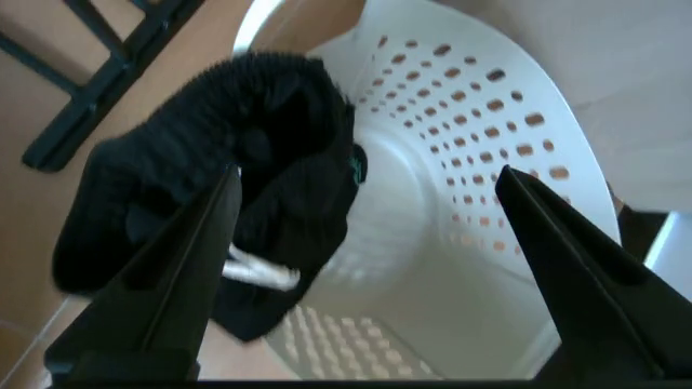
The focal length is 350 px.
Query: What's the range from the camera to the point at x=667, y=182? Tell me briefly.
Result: 65.7 centimeters from the camera.
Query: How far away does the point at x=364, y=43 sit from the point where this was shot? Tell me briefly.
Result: The depth is 32.6 centimeters.
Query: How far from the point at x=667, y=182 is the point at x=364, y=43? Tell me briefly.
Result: Roughly 68.4 centimeters.
